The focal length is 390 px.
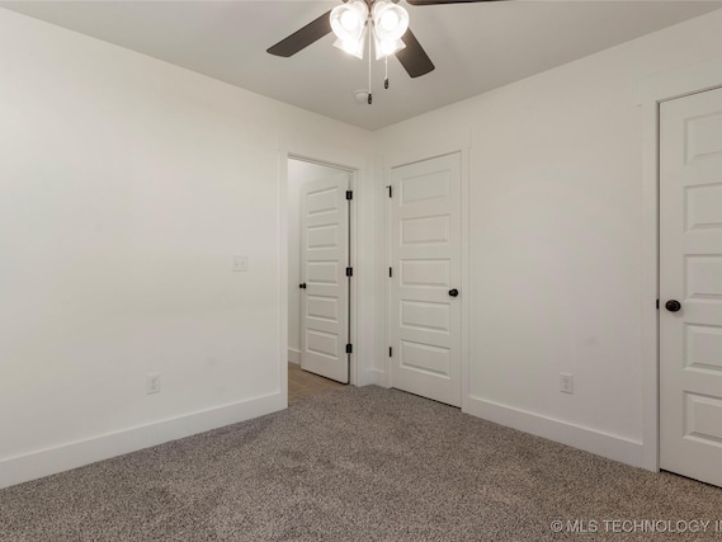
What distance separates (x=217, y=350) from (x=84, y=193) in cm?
127

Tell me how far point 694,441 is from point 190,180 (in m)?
3.38

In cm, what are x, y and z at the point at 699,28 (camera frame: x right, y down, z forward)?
(177, -127, 194)

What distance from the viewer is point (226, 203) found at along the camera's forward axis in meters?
2.84

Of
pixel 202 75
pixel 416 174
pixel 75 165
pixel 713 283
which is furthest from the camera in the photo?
pixel 416 174

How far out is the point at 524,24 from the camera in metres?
2.05

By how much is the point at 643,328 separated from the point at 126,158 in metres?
3.22

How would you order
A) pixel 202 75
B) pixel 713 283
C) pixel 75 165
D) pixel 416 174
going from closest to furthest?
pixel 713 283 < pixel 75 165 < pixel 202 75 < pixel 416 174

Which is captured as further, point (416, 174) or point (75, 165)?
point (416, 174)

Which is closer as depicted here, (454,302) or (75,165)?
(75,165)

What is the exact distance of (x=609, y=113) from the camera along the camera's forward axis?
2258 mm

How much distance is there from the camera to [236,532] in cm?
168

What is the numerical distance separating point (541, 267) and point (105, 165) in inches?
111

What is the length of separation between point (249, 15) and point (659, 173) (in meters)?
2.38

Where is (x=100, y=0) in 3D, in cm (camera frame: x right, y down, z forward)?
(-130, -135, 199)

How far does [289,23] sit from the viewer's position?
6.88 ft

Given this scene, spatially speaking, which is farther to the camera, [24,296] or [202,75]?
[202,75]

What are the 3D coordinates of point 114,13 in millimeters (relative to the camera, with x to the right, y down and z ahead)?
(-1288, -1352, 2080)

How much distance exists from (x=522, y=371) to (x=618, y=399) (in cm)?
60

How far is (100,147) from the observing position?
2.34m

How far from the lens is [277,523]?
1.73 m

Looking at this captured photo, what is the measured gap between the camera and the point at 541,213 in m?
2.57

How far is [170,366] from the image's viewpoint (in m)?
2.59
